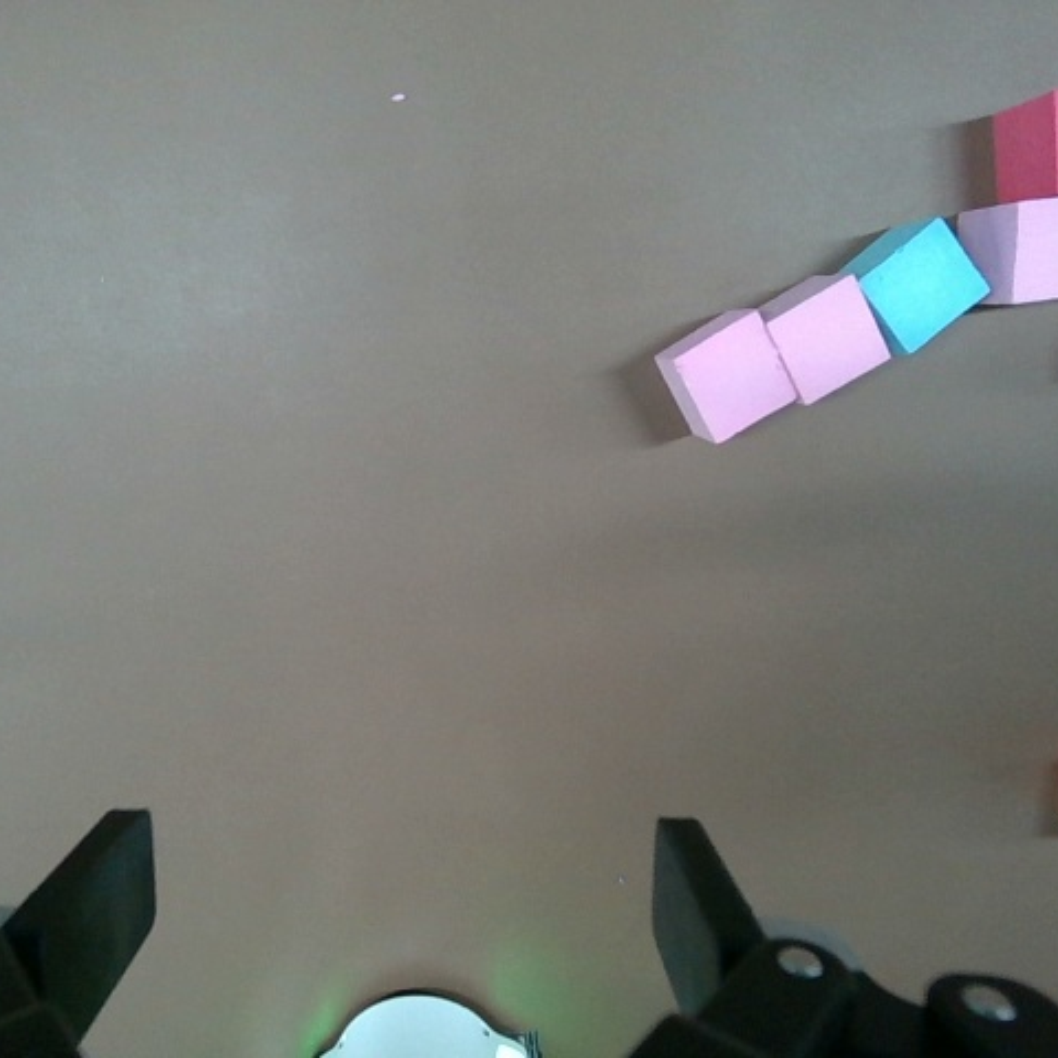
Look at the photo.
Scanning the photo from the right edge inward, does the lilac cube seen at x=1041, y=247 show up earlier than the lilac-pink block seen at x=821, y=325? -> yes
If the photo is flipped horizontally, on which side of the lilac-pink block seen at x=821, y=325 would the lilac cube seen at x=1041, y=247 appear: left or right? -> left
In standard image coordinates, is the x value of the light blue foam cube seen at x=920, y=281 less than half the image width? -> no
